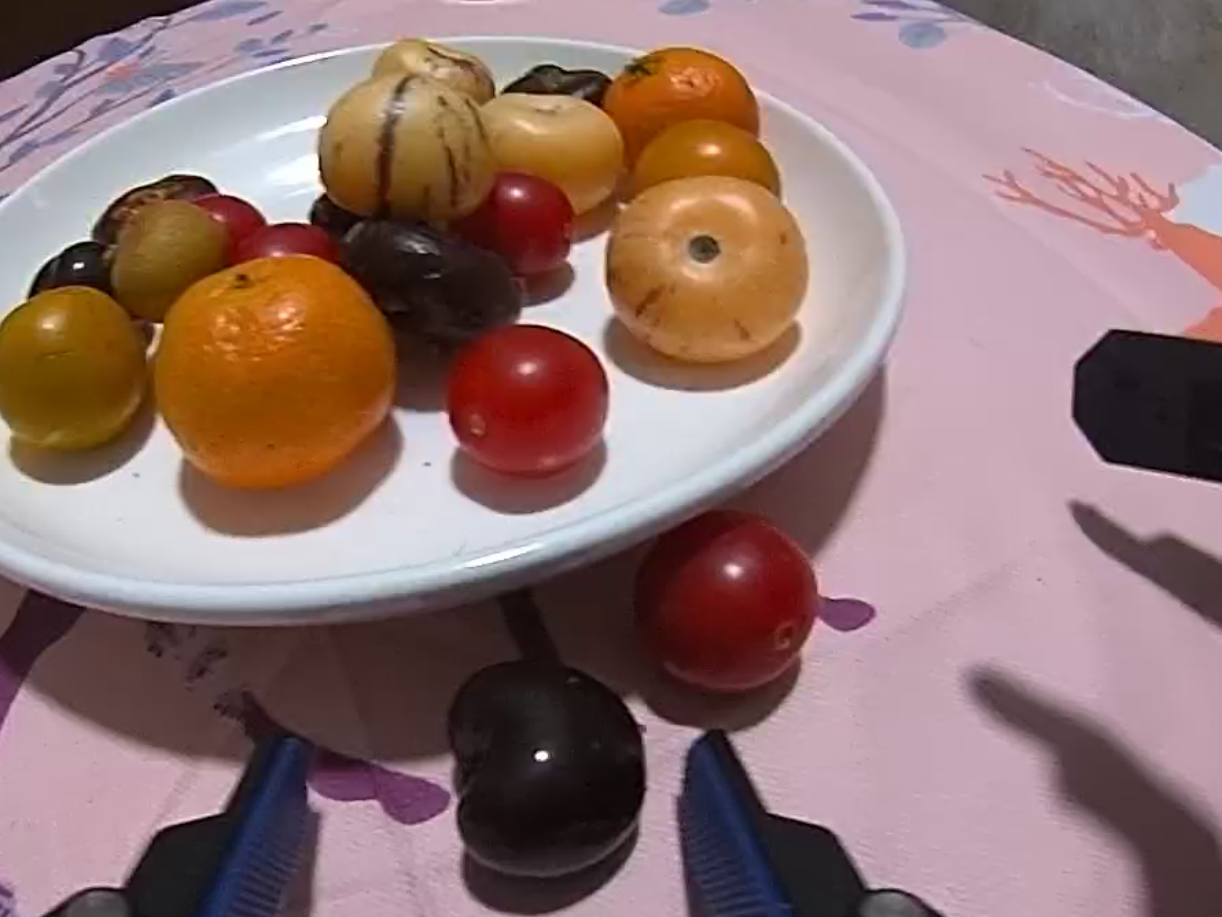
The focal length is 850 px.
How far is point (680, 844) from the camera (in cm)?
12.2
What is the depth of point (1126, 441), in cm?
9.1
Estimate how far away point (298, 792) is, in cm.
11.6
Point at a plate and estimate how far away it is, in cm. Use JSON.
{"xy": [94, 518], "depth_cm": 16.3}
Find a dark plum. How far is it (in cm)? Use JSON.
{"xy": [547, 768], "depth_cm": 11.0}
